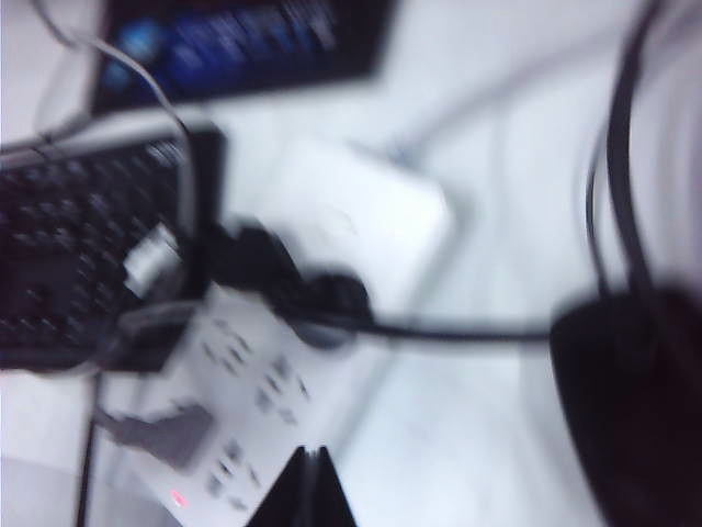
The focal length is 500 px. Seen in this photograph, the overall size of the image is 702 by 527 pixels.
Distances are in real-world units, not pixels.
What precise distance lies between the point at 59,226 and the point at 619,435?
327 millimetres

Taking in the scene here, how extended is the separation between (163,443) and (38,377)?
0.546 ft

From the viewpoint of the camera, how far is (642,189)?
21.1 centimetres

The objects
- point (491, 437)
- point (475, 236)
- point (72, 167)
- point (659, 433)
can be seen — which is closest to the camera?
point (659, 433)

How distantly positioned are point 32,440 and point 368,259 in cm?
25.3

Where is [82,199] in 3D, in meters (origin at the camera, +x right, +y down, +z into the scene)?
(-0.175, -0.040, 0.320)

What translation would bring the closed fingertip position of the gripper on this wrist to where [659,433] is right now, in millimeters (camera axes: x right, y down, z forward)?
(105, 17, 63)

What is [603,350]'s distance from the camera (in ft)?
0.584

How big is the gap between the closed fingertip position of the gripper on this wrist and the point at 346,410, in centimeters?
12.2

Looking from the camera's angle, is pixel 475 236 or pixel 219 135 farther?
pixel 219 135

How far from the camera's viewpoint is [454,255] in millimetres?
236

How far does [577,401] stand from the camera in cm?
17.7

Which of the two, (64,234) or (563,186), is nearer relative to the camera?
(563,186)

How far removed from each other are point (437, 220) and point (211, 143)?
0.530 ft

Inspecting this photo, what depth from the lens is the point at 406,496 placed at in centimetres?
21.6

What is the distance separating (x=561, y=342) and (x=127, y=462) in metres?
0.234

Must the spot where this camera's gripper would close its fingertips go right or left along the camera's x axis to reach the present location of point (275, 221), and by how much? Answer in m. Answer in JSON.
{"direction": "left", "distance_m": 0.031}

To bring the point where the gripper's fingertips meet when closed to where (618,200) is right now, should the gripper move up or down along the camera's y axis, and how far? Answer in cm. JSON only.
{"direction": "up", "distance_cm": 5.6}

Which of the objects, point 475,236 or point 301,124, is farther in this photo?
point 301,124

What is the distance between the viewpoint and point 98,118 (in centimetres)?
36.6

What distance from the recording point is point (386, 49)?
0.281 m

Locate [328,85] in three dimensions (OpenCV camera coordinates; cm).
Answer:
(-1.6, -10.1, 28.7)

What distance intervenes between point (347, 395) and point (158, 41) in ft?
0.929

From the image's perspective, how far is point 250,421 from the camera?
222 mm

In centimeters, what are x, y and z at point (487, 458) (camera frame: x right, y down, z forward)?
(5.4, 8.2, 20.8)

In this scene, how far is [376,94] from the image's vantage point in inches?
10.88

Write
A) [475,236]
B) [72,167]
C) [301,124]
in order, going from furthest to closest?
[72,167] → [301,124] → [475,236]
